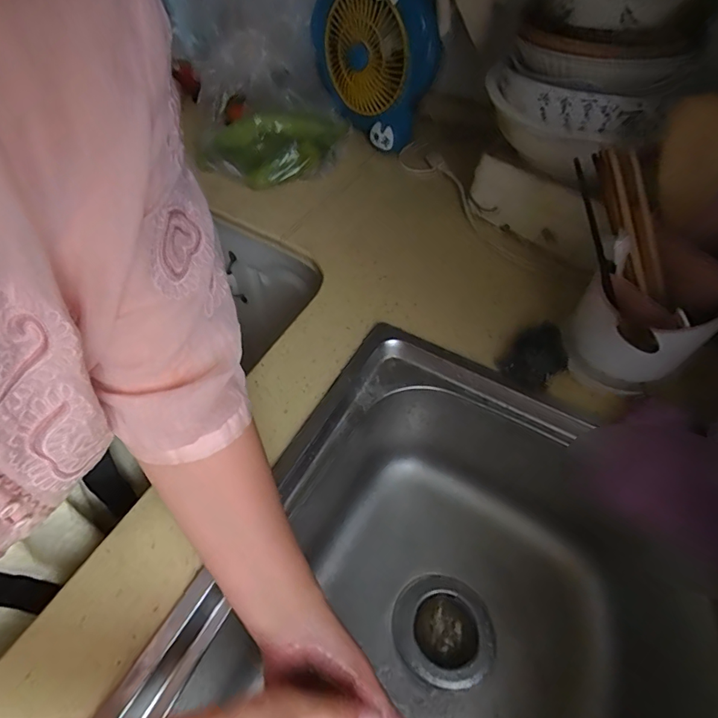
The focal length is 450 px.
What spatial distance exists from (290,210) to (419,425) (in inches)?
15.10

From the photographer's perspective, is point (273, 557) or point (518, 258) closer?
point (273, 557)

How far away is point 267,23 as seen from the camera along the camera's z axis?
0.720m

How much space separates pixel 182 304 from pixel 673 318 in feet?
1.336

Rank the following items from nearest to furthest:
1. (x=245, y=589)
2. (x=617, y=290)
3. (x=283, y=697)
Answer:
(x=283, y=697) → (x=245, y=589) → (x=617, y=290)

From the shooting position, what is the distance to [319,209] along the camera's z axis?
0.709 metres

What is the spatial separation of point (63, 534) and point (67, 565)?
4.3 cm

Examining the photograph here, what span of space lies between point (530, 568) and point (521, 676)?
107mm

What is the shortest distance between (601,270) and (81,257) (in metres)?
0.439

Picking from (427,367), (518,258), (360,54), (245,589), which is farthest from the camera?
(360,54)

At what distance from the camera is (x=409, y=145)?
74.7 cm

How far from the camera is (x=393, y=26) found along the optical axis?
0.652 metres

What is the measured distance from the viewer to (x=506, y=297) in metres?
0.595

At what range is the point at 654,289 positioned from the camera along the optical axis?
1.433 ft

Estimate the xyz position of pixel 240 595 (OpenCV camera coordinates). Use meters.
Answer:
(-0.089, 0.176, 0.343)

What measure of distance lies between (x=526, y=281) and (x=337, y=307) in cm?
24.9

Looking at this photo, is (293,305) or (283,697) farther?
(293,305)

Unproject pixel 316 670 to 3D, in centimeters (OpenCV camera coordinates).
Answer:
(-3.4, 23.5, 35.6)

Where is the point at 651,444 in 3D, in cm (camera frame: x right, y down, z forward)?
(25.5, 7.3, 42.6)

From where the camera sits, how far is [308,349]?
0.547 meters

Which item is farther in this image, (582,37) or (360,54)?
(360,54)

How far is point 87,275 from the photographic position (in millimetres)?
210

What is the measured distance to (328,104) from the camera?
68.1 cm
